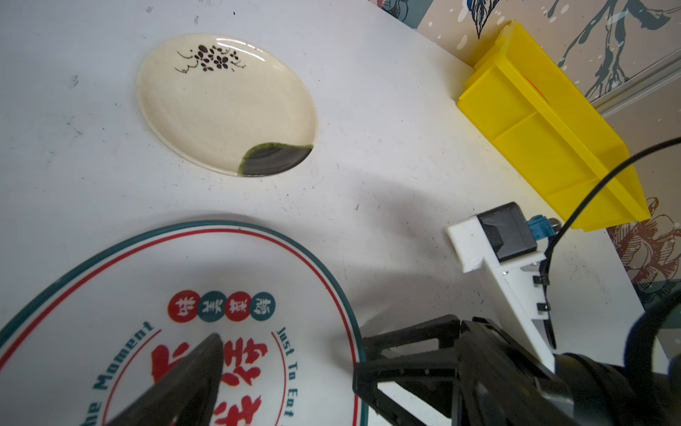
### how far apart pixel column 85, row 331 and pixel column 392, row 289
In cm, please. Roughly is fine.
22 cm

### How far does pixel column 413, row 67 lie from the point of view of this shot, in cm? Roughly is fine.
43 cm

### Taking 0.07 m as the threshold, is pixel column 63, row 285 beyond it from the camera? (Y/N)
Y

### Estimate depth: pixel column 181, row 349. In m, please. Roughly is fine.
0.15 m

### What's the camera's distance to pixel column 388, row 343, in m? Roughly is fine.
0.19 m

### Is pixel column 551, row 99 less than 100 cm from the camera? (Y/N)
Y

